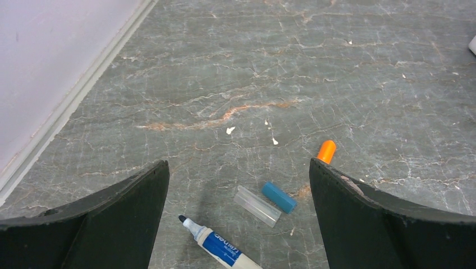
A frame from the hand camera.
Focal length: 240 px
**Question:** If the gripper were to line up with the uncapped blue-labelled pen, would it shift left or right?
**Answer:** left

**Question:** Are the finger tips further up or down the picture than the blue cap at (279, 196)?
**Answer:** up

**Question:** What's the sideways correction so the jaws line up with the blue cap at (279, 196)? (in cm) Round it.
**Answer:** right by 3

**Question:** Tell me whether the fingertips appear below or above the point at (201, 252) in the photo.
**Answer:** above

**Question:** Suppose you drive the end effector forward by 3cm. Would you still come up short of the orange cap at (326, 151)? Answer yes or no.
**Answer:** yes

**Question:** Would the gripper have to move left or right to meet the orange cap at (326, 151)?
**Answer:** right

